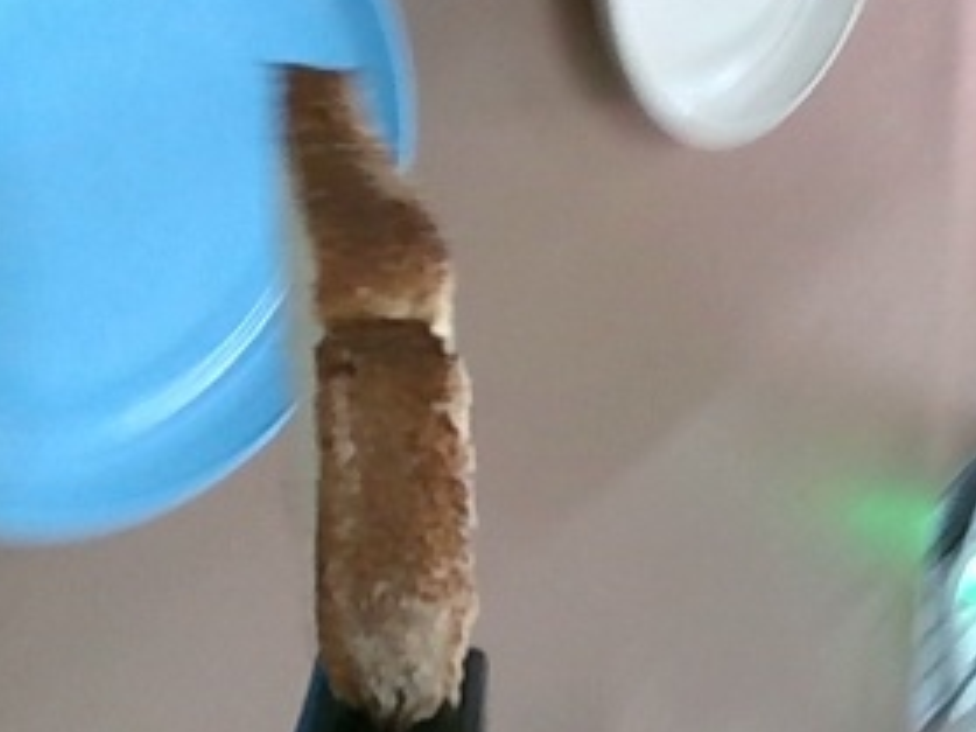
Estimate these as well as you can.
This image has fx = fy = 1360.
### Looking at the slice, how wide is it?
1.7 cm

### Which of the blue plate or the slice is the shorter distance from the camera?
the slice

